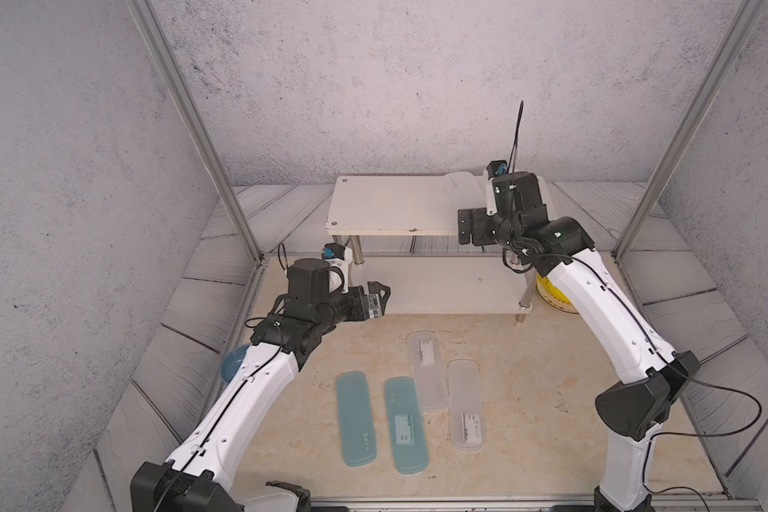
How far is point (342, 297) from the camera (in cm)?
69.0
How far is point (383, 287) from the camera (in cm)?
74.2
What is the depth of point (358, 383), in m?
0.95
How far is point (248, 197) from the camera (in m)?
1.11
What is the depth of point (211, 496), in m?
0.38
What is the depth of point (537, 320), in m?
1.07
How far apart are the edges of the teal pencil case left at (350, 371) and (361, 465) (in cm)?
22.3
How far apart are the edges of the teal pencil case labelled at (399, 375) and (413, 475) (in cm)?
22.8
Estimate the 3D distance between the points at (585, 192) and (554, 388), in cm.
56.6
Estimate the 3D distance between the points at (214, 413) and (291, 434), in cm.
46.5
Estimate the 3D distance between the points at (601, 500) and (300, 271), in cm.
63.8
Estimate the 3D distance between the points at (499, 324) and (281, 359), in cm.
68.4
